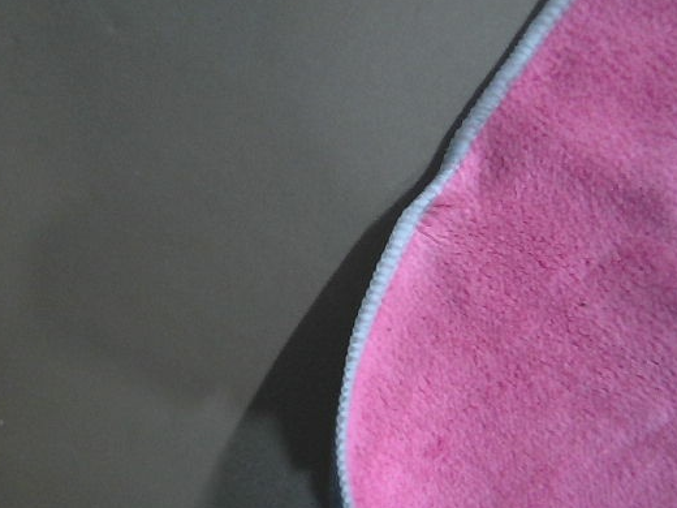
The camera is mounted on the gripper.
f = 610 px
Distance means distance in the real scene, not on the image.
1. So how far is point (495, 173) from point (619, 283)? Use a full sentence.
Point (495, 173) and point (619, 283) are 0.053 meters apart.
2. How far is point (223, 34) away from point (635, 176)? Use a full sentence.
Taking depth into account, point (223, 34) and point (635, 176) are 0.138 meters apart.
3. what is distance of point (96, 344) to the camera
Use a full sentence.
In this image, the depth of point (96, 344) is roughly 0.188 meters.
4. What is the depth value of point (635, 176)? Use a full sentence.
Point (635, 176) has a depth from the camera of 0.197 meters.
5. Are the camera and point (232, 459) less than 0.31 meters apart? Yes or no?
Yes
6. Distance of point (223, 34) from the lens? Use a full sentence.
The z-distance from the camera to point (223, 34) is 0.188 meters.
